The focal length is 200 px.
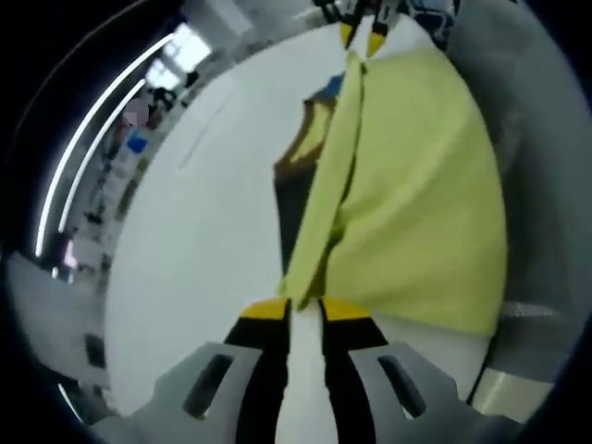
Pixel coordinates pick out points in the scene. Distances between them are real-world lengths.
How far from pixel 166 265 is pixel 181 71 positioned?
6.15 meters

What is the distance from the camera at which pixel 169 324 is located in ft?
0.71

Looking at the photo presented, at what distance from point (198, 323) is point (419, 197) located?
0.27 metres

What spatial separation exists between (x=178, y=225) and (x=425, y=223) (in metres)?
0.36

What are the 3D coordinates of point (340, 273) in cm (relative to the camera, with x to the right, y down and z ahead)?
(2.8, 4.2, 14.0)

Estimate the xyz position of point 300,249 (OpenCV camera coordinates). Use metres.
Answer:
(-0.002, 0.026, 0.159)

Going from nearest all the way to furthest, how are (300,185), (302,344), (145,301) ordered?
(302,344) < (300,185) < (145,301)

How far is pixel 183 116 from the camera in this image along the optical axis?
2.660 feet

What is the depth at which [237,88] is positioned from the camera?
506mm

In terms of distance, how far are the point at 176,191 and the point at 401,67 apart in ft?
1.62

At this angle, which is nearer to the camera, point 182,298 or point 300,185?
point 300,185

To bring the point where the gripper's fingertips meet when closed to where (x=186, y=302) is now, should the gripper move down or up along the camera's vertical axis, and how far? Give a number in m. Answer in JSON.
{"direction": "down", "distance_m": 0.067}

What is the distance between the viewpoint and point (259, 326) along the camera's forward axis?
0.08m

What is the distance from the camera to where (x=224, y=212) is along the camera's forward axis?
0.24m

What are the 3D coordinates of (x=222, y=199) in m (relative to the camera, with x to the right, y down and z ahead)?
(-0.112, -0.025, 0.260)

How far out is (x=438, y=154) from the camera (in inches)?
5.43

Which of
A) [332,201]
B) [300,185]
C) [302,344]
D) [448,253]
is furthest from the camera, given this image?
[300,185]

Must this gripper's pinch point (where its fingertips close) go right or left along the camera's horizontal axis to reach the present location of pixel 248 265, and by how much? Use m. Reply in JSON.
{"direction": "left", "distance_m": 0.052}

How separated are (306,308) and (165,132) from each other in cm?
242.5

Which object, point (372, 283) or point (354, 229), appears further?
point (354, 229)

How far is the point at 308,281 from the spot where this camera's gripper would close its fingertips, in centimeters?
1.8

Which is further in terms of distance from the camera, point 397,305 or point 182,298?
point 182,298

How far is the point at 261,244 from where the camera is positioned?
193mm

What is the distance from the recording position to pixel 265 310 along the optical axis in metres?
0.09

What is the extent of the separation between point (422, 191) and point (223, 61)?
2815 millimetres

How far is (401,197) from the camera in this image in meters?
0.14

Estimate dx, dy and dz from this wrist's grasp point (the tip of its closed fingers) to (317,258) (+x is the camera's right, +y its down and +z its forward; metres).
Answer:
(0.014, -0.019, 0.021)
